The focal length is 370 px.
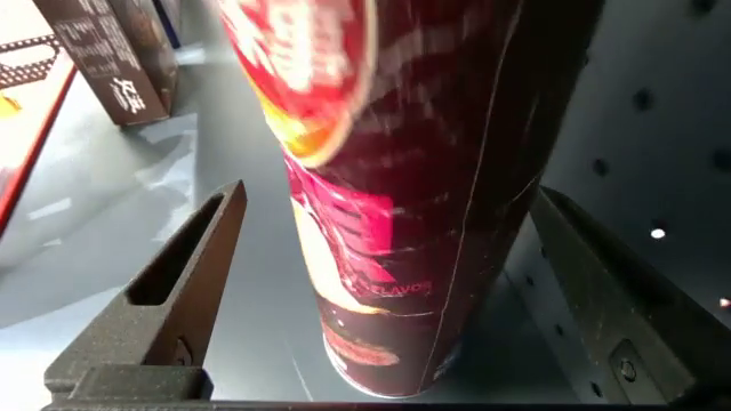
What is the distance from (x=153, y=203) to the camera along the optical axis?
0.25 m

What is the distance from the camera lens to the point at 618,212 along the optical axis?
11.6 centimetres

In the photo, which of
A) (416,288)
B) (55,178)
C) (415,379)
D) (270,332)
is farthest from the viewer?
(55,178)

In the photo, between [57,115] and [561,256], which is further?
[57,115]

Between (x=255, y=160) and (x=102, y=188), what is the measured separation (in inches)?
4.20

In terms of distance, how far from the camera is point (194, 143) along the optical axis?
0.29 metres

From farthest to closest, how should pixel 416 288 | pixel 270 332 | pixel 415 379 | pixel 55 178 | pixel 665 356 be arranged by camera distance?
pixel 55 178 > pixel 270 332 > pixel 415 379 > pixel 416 288 > pixel 665 356

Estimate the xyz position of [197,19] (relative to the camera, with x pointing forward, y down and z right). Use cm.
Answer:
(42.1, -20.6, -18.7)

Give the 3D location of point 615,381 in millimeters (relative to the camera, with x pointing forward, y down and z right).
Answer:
(82, 40, 56)

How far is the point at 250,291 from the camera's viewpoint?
0.21 meters

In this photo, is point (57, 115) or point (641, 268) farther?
point (57, 115)

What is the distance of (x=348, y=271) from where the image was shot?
9.2 centimetres

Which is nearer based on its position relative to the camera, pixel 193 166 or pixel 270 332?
pixel 270 332

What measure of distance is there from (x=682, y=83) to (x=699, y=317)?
0.178 ft

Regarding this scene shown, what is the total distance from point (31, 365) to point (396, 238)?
22.9cm

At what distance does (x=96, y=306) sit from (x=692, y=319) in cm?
26.2

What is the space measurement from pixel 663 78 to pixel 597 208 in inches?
1.80

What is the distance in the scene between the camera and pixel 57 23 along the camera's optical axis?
0.796 feet

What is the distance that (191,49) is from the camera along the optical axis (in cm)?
37.9

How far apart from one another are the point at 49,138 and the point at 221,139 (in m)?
0.14

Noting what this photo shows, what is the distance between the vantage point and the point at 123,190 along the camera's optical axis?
25.9 cm

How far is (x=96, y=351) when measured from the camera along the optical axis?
66 millimetres

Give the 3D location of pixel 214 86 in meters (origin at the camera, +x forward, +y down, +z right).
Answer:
(0.337, -0.105, -0.134)
